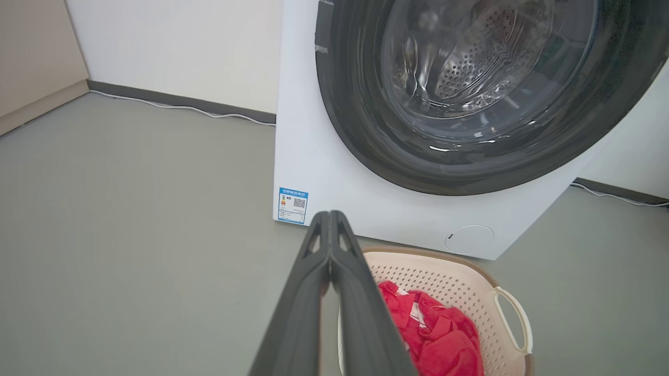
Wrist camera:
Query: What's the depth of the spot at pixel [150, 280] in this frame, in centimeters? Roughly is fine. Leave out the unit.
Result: 45
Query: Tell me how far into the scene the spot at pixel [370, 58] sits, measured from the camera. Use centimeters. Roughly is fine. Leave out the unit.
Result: 36
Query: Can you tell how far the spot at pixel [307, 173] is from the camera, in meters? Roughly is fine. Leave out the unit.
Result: 0.53
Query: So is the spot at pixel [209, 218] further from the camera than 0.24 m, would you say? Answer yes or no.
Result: Yes.
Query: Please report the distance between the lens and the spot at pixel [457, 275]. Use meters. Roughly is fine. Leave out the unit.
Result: 0.49
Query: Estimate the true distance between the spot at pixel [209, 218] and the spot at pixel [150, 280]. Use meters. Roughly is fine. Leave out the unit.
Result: 0.18
